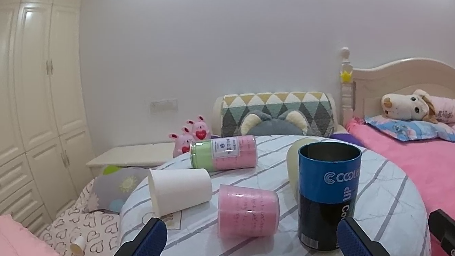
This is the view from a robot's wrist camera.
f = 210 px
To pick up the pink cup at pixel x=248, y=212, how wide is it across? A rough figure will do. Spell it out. Seven centimetres.
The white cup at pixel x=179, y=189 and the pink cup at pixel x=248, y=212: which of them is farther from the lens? The white cup.
